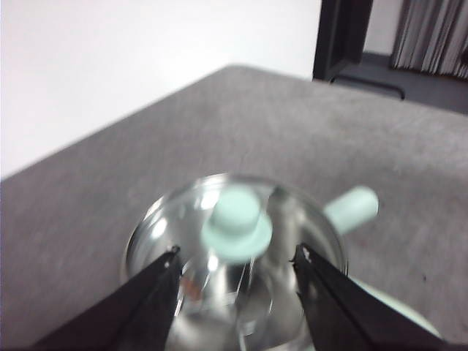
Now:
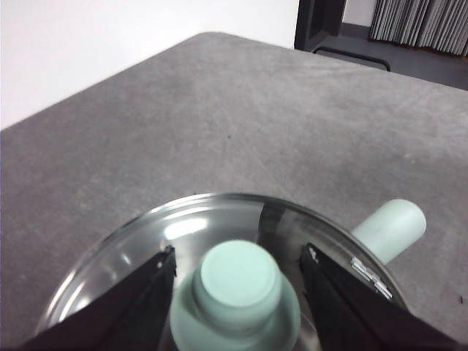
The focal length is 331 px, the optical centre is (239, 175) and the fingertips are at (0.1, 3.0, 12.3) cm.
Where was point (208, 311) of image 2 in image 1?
[222, 224]
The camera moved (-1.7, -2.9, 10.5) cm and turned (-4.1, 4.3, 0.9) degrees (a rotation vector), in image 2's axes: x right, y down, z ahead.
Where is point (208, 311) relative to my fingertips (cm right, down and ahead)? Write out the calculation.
Same point in image 1: (222, 224)
Lens distortion: small
With the camera's turn undone = (222, 224) rotated by (4.1, -4.3, -0.9) degrees = (198, 201)
Parallax in y = 201 − 311 = -110 px
Pixels from centre = 201 − 175 = 26 px
Depth = (focal length × move down − pixels from centre × move ahead) ÷ parallax = (331 × (-2.9) − 26 × 10.5) ÷ (-110) = (-959.9 − 273) ÷ (-110) = -1232.9 ÷ (-110) = 11.2 cm
Right of the camera = (x − centre x) × depth ÷ focal length = (208 − 239) × 11.2 ÷ 331 = -1.0 cm
Down from the camera = (y − centre y) × depth ÷ focal length = (311 − 175) × 11.2 ÷ 331 = 4.6 cm
Offset = (right, down, depth) − fingertips = (-1.0, 4.6, 11.2) − (0.1, 3.0, 12.3) = (-1.1, 1.6, -1.1) cm
Between the fingers? maybe
